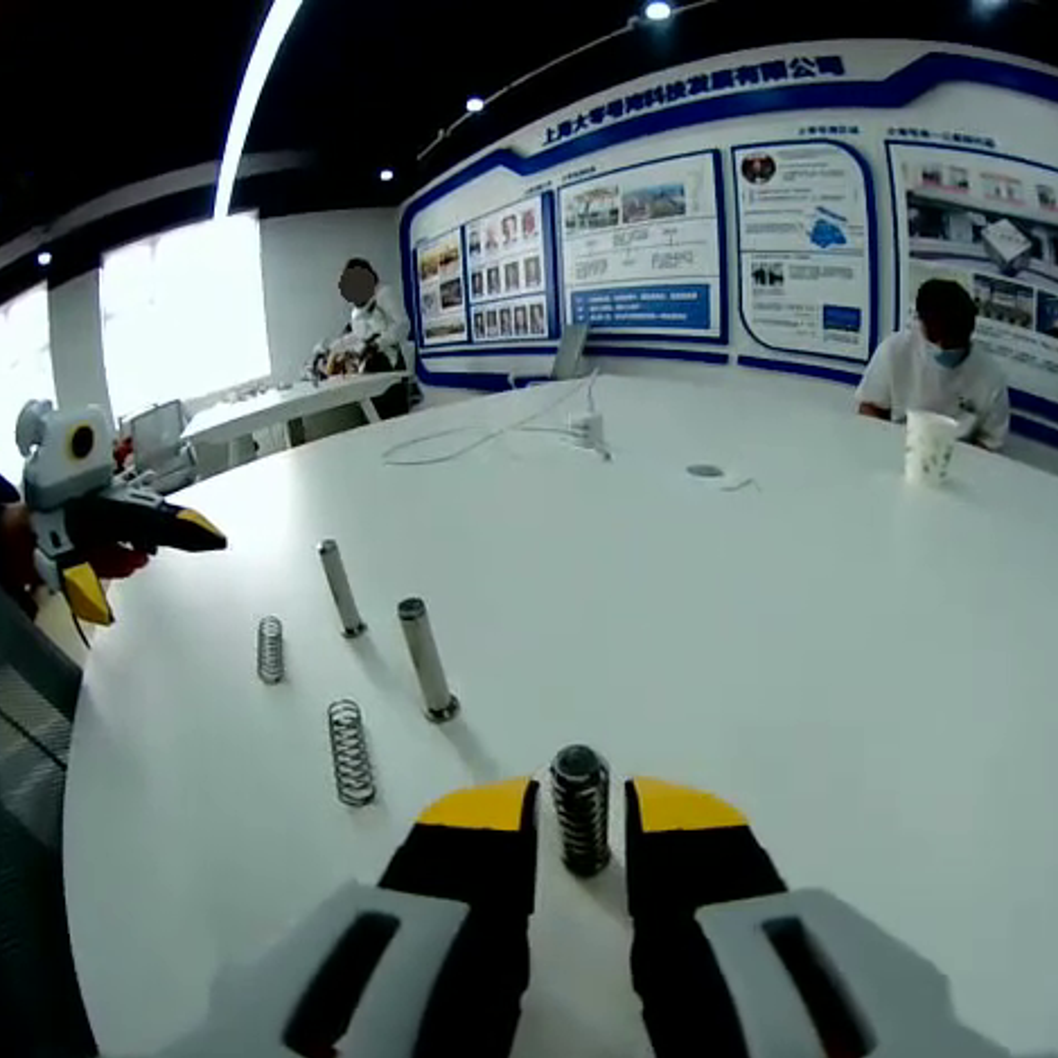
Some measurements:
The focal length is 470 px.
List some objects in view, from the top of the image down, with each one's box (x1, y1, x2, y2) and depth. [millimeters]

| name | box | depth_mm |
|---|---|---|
| gray mesh chair | [550, 323, 591, 381] | 2637 |
| white paper cup | [905, 411, 961, 485] | 428 |
| white power strip | [568, 413, 611, 460] | 558 |
| silver metal pin | [318, 539, 365, 638] | 253 |
| silver metal pin | [397, 598, 460, 722] | 196 |

